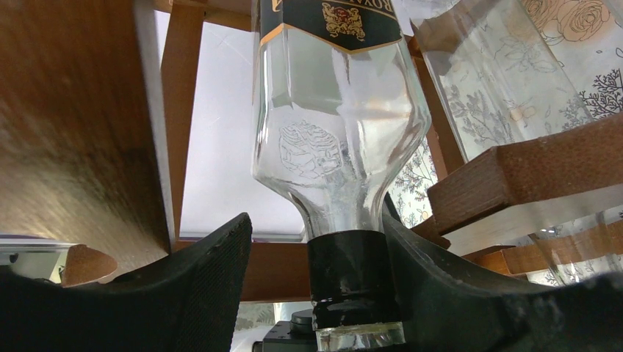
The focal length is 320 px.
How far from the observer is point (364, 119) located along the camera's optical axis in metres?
0.111

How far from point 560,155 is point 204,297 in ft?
0.310

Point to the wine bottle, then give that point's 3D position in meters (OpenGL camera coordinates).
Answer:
(338,125), at (0.008, 0.019, -0.111)

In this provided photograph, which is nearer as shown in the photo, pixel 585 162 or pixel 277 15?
pixel 585 162

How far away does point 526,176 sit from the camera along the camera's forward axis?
0.240ft

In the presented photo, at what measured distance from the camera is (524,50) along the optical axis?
231mm

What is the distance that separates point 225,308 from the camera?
105 mm

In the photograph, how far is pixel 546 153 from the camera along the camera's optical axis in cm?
7.3

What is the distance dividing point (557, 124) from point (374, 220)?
172 mm

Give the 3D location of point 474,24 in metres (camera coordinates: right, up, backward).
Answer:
(0.131, 0.127, -0.257)

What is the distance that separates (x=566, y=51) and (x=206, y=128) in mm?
423

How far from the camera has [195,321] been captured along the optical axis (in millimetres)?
78

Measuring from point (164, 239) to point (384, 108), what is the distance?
8.5cm

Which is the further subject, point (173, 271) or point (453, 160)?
point (453, 160)

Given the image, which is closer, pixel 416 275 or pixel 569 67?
pixel 416 275

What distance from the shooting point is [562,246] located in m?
0.171

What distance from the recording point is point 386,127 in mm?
113

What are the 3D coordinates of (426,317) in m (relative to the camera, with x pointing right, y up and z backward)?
(0.028, -0.035, -0.079)
